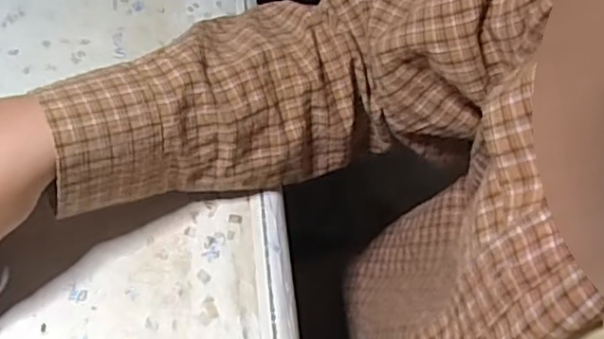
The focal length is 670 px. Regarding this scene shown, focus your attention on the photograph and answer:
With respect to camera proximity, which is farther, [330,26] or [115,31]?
[115,31]

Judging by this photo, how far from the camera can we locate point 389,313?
0.440m

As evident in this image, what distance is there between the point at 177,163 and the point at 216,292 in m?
0.072

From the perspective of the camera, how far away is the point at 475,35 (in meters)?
0.304

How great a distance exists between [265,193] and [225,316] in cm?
7.3

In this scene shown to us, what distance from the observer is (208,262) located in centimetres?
36.5

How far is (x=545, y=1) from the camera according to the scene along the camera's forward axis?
26.2cm

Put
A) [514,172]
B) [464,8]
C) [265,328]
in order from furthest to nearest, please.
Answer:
[265,328], [464,8], [514,172]

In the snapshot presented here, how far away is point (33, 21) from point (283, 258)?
24.1 centimetres

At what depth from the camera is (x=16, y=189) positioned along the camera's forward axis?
11.46 inches

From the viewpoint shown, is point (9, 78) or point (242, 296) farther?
point (9, 78)

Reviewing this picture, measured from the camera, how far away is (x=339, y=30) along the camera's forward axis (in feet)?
1.234

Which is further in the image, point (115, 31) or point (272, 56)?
point (115, 31)

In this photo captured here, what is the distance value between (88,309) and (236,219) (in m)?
0.089

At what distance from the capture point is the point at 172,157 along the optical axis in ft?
1.089

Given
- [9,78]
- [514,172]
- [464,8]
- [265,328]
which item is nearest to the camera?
[514,172]

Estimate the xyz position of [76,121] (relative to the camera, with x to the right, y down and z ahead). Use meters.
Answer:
(-0.100, -0.021, 0.292)

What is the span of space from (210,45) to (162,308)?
0.139m

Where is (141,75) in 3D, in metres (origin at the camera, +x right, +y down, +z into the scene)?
(-0.078, -0.046, 0.319)

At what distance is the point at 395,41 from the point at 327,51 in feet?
0.189

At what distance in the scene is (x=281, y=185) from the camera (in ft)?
1.276

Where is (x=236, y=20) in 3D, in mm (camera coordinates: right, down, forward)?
(-39, -89, 390)

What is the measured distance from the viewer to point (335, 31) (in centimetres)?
37.3
